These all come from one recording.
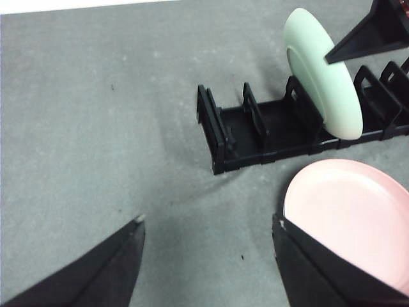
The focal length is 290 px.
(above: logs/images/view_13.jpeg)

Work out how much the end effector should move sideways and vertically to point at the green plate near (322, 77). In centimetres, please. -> right 13.4cm; up 3.5cm
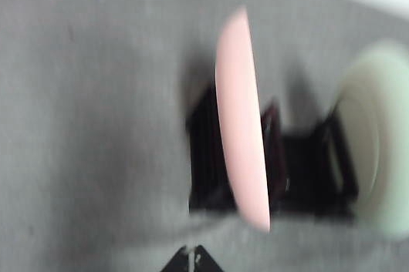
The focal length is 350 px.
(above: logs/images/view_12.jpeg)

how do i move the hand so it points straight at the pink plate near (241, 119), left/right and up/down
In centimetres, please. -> right 3.4cm; up 2.0cm
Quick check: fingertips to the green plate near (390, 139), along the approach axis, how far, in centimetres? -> roughly 17.2cm
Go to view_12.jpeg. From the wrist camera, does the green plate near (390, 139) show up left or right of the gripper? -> right
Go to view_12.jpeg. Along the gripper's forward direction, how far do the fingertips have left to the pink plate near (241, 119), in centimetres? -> roughly 14.1cm
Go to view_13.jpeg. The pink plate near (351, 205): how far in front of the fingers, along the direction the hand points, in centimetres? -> roughly 27.3cm
